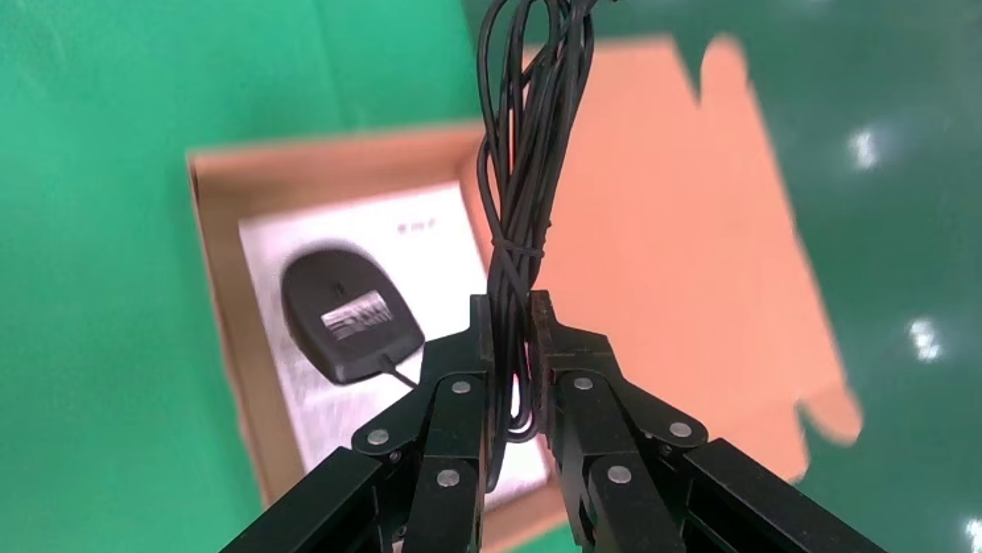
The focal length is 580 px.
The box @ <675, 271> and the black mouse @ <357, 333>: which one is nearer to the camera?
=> The black mouse.
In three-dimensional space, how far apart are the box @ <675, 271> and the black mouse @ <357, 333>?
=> Roughly 0.221 m.
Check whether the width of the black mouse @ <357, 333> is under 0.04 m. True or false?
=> False
